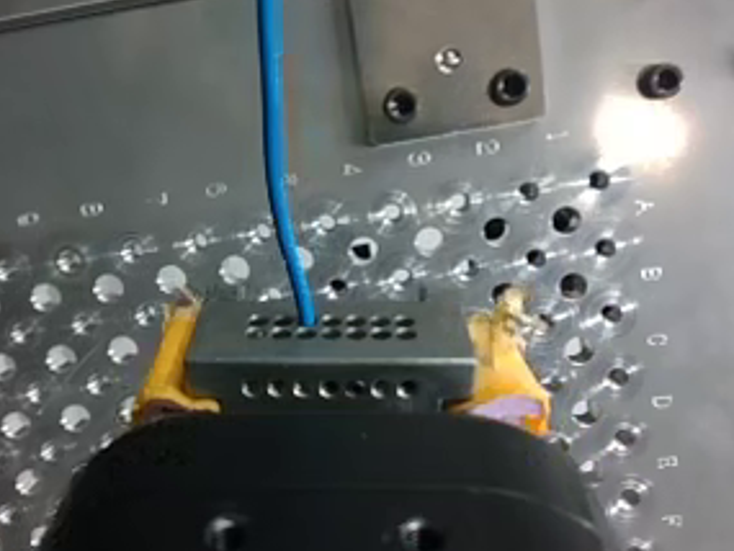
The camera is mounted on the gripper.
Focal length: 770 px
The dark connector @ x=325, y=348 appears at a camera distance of 11.2 centimetres.
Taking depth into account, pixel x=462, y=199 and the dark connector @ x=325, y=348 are 12.9 centimetres apart.
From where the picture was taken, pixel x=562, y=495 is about 7.6 centimetres away.
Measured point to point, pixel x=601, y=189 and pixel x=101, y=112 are 14.9 centimetres apart.
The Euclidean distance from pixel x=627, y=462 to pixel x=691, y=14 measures 13.4 centimetres.
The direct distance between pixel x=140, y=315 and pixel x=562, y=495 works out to 18.6 centimetres.
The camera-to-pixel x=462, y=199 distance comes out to 23.1 centimetres.
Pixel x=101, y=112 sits 22.6 centimetres from the camera.
